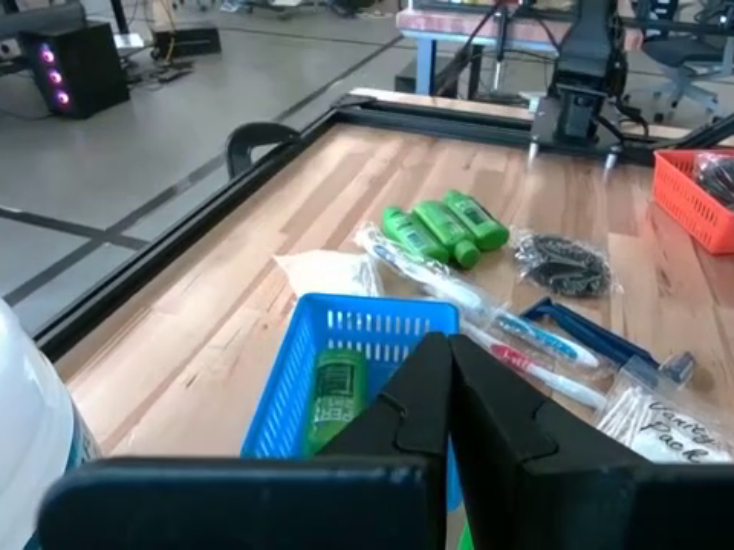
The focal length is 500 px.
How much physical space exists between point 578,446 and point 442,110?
833mm

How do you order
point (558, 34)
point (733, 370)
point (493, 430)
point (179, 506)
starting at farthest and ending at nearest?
point (558, 34), point (733, 370), point (493, 430), point (179, 506)

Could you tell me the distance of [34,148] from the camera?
3.118m

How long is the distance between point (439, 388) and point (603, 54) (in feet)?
2.188

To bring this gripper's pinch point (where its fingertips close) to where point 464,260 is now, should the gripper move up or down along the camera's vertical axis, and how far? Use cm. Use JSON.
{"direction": "up", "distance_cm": 3.4}

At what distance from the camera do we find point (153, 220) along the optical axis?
7.911 feet

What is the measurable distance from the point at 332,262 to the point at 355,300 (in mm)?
99

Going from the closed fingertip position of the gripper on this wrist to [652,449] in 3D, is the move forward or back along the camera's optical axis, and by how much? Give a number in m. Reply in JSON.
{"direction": "forward", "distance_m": 0.176}

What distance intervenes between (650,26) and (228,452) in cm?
194.0

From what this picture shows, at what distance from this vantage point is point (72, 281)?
2006 mm

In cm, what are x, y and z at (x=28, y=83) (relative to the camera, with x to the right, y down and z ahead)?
(-251.8, -143.1, 386.0)

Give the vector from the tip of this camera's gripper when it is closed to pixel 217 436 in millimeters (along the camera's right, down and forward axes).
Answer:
(-117, 88, 228)

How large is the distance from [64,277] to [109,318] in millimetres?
1873

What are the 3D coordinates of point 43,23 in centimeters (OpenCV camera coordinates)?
(-213.0, -166.3, 341.7)

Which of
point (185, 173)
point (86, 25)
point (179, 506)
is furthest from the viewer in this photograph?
point (86, 25)

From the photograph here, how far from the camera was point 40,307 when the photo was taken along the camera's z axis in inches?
74.09

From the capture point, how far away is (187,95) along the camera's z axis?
3.986 m

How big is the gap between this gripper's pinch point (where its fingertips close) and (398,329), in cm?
24.7

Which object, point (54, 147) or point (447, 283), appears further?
point (54, 147)

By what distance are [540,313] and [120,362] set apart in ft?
1.125

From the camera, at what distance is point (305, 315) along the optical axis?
0.346 meters

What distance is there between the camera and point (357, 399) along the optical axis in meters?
0.322

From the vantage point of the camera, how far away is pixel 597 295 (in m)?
0.449

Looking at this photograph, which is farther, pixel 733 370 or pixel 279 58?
pixel 279 58

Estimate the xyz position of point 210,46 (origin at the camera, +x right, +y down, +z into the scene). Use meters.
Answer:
(-1.528, -2.242, 4.968)

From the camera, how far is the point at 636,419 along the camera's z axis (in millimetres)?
309
